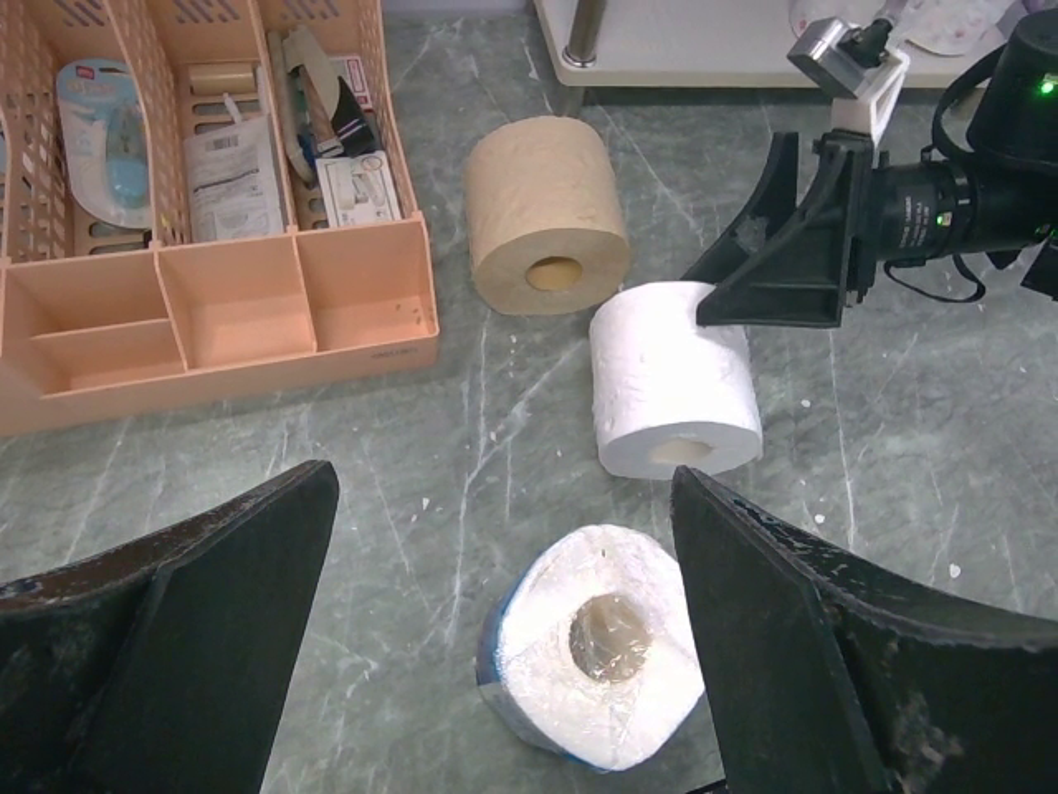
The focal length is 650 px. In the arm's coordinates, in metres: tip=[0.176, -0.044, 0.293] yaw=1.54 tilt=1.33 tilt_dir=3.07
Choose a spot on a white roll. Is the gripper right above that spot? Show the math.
White roll: pixel (673, 381)
Where the gripper would land: (460, 633)
Gap right in the image ≈ 0.115 m
Gap up in the image ≈ 0.136 m
Image right, in the arm's axes = (cos(yaw), sin(yaw)) = (cos(1.54), sin(1.54)) = (0.031, 1.000)
Image up, in the arm's axes = (-sin(yaw), cos(yaw)) = (-1.000, 0.031)
Move = gap right × image right + gap up × image up = 0.115 × (0.031, 1.000) + 0.136 × (-1.000, 0.031) = (-0.132, 0.119) m
Goal = tip + move = (0.176, -0.044) + (-0.132, 0.119) = (0.044, 0.075) m
Distance to move = √((-0.132)² + 0.119²) = 0.178 m
Lined up (within 0.02 m)? 0.178 ≥ 0.02, so no
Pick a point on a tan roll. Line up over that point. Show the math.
Tan roll: pixel (549, 243)
Where the gripper would land: (460, 633)
Gap right in the image ≈ 0.042 m
Gap up in the image ≈ 0.238 m
Image right, in the arm's axes = (cos(yaw), sin(yaw)) = (cos(1.54), sin(1.54)) = (0.031, 1.000)
Image up, in the arm's axes = (-sin(yaw), cos(yaw)) = (-1.000, 0.031)
Move = gap right × image right + gap up × image up = 0.042 × (0.031, 1.000) + 0.238 × (-1.000, 0.031) = (-0.237, 0.049) m
Goal = tip + move = (0.176, -0.044) + (-0.237, 0.049) = (-0.061, 0.005) m
Distance to move = √((-0.237)² + 0.049²) = 0.242 m
Already lined up (within 0.02 m)? 0.242 ≥ 0.02, so no
